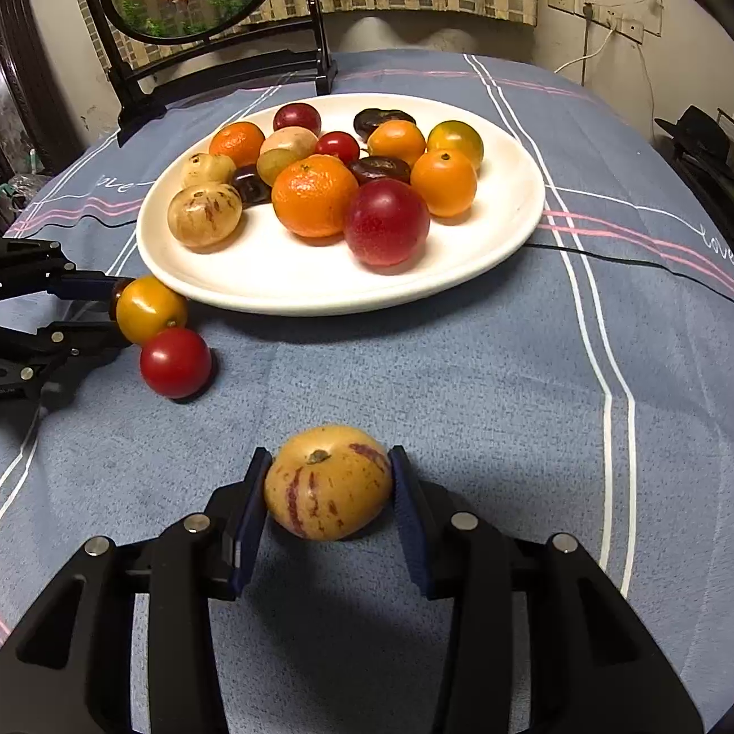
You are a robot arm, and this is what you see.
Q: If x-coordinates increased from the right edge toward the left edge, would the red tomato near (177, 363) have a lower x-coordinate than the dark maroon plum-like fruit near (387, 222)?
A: No
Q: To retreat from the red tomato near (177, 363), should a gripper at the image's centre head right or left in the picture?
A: Right
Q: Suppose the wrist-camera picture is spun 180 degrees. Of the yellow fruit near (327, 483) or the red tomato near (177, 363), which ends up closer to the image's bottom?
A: The red tomato
